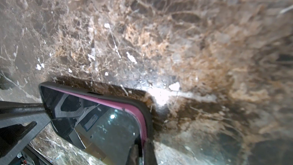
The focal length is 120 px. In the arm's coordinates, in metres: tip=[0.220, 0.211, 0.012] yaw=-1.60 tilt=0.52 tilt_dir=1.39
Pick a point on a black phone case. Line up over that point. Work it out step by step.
Black phone case: pixel (148, 116)
Spot straight below the gripper: (147, 135)
Error right in the image ≈ 0.002 m
Error up in the image ≈ 0.022 m
Image right, in the arm's axes = (cos(yaw), sin(yaw)) = (cos(-1.60), sin(-1.60)) = (-0.029, -1.000)
Image up, in the arm's axes = (-sin(yaw), cos(yaw)) = (1.000, -0.029)
Move = error right * image right + error up * image up = 0.002 * (-0.029, -1.000) + 0.022 * (1.000, -0.029) = (0.022, -0.003) m
New position = tip + move = (0.220, 0.211) + (0.022, -0.003) = (0.242, 0.208) m
Distance to move = sqrt(0.022^2 + (-0.003)^2) = 0.022 m
Lined up already (within 0.02 m)? 0.022 >= 0.02, so no
